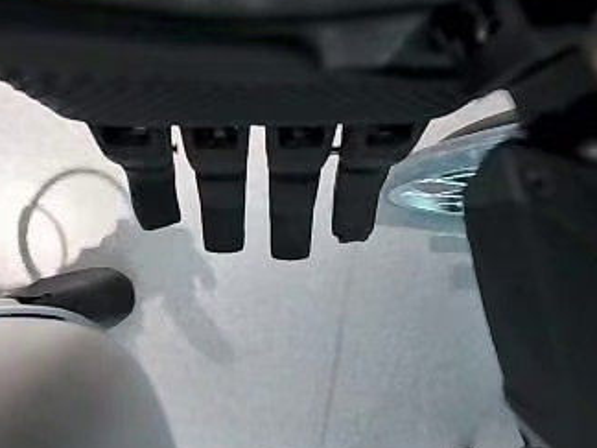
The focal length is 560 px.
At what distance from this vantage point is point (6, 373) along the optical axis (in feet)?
0.506

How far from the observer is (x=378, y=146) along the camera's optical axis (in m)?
0.114

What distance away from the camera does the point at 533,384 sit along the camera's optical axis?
3.02 inches

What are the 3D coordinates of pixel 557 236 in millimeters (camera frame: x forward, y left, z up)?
(66, -29, -2)

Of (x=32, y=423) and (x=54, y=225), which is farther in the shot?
(x=54, y=225)

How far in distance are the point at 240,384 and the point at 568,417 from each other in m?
0.559

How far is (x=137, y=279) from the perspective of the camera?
561 mm

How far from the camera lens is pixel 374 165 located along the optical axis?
12.4 centimetres

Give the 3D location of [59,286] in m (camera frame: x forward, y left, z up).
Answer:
(0.495, 0.217, -0.056)

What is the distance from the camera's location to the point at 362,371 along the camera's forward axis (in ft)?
2.058

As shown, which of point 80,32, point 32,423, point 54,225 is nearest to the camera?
point 80,32

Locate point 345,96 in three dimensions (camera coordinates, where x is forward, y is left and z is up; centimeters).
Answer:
(7.0, -0.5, 1.5)

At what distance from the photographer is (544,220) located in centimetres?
6.7

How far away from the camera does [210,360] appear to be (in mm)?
593

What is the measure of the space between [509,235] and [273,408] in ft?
1.908

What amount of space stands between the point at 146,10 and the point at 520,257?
0.167 ft

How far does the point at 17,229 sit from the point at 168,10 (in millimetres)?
574

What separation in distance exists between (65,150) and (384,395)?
43.5cm

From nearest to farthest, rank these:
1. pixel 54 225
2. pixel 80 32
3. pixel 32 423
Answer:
1. pixel 80 32
2. pixel 32 423
3. pixel 54 225

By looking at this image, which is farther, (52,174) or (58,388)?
(52,174)

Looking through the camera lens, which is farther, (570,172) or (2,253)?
(2,253)

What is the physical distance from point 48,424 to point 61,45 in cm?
13.0

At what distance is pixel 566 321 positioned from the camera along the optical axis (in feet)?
0.223
